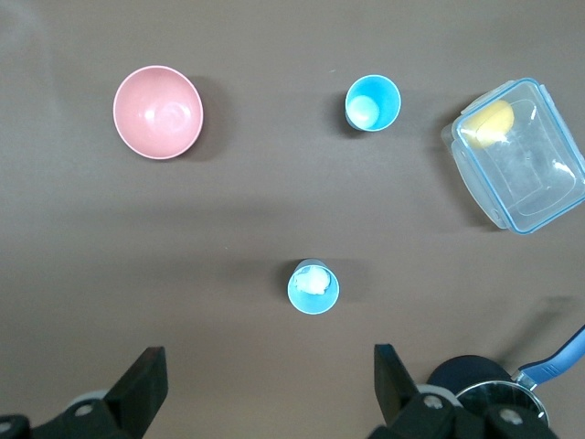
distance from camera to pixel (321, 379):
63.5 centimetres.
measured distance pixel (66, 134) to pixel (492, 346):
81.5 centimetres.
pixel (66, 134) depth estimate:
58.0 centimetres.
